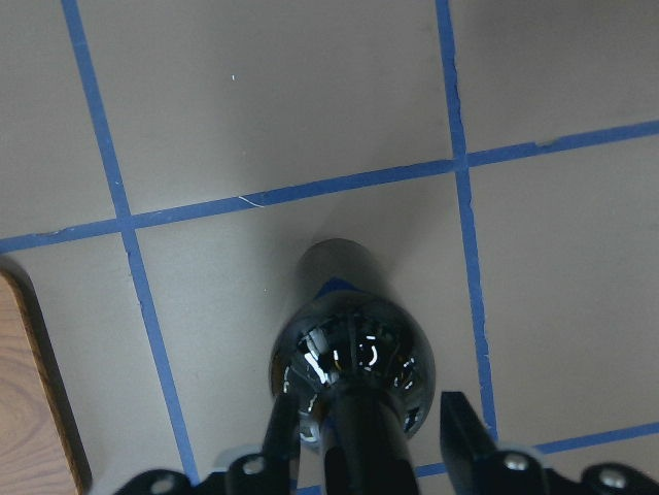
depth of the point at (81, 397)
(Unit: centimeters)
approximately 37 cm

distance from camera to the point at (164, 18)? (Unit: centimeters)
approximately 32 cm

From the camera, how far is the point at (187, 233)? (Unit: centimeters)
approximately 35 cm

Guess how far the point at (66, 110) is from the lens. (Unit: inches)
approximately 13 in

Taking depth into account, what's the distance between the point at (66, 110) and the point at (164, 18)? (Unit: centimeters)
approximately 9 cm

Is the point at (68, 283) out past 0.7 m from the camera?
no

